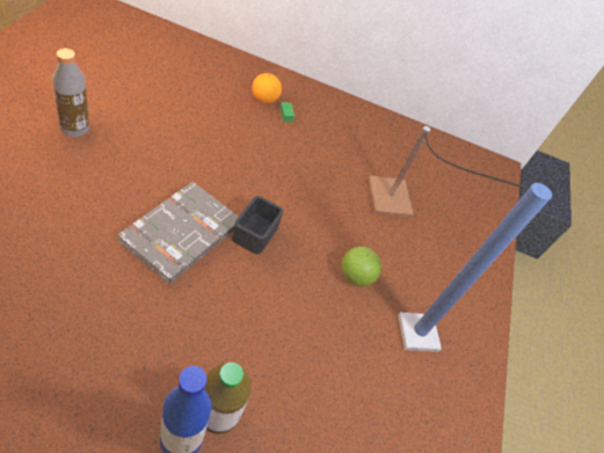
Input: How far does the camera sit from the bottle located at <186, 416> (inches)? Tell me briefly.
Output: The bottle located at <186, 416> lies at roughly 25.1 in from the camera.
Input: What's the distance from my viewpoint to the bin located at <256, 223> (inches)? Tell me briefly.
Output: From where the picture was taken, the bin located at <256, 223> is about 41.2 in away.
Input: What's the distance between point <361, 407> and the book located at <179, 232> (inches)? Tell me briefly.
Output: Point <361, 407> and the book located at <179, 232> are 17.3 in apart.
Input: I want to know how far the bottle located at <186, 416> is from point <92, 112>. Give it in inches. Tell me briefly.
Output: Between the bottle located at <186, 416> and point <92, 112>, the distance is 29.7 in.
Input: how far apart point <388, 187> and the bin located at <256, 223>
Give it in inches. Tell me briefly.
Output: Going straight from point <388, 187> to the bin located at <256, 223> covers 12.8 in.
Input: How far is point <388, 187> from where the picture was taken (inches)? Tell me briefly.
Output: In this image, the depth of point <388, 187> is roughly 46.5 in.
Input: Please report the distance between the lens and the book located at <179, 232>. Give it in inches. Tell me briefly.
Output: From where the picture was taken, the book located at <179, 232> is about 38.3 in away.
Input: What's the range from the camera to point <92, 112> (inches)? Tell me briefly.
Output: The distance from the camera to point <92, 112> is 44.5 in.
